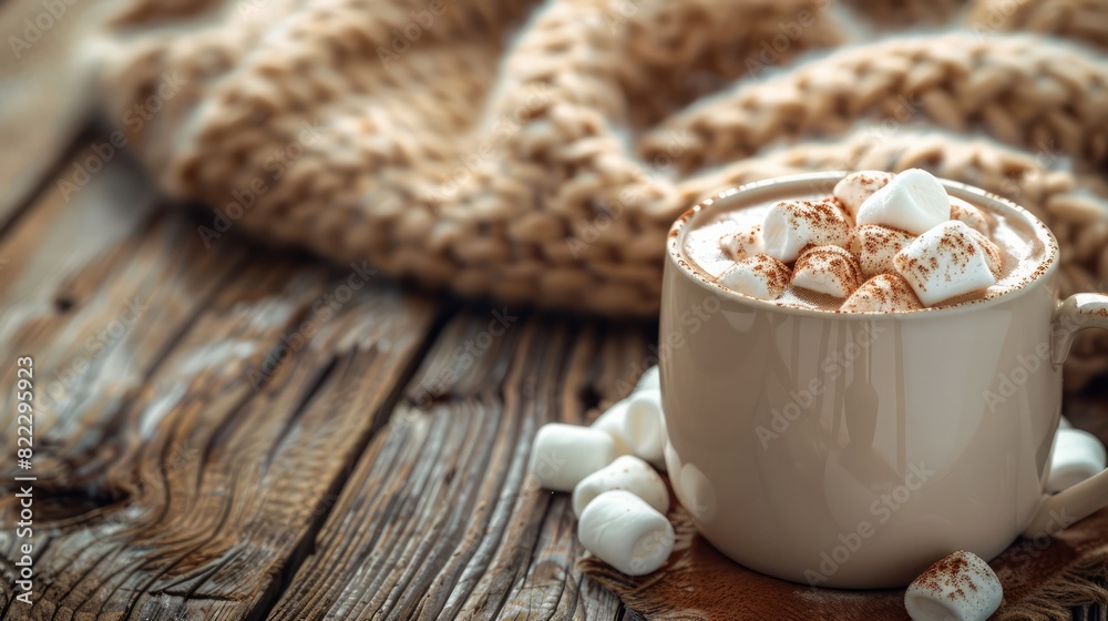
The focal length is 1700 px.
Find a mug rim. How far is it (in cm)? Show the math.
Pixel: (822, 314)
Endpoints: (666, 244), (1058, 261)
Span in the image = √((1058 − 666)² + (261 − 244)²) = 392 px
Actual span ≈ 8.5 cm
Depth = focal length × actual span / span in the image = 1700 × 8.5 / 392 = 36.9 cm
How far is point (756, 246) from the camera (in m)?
0.371
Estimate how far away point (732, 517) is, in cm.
37.1
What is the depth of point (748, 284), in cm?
35.4
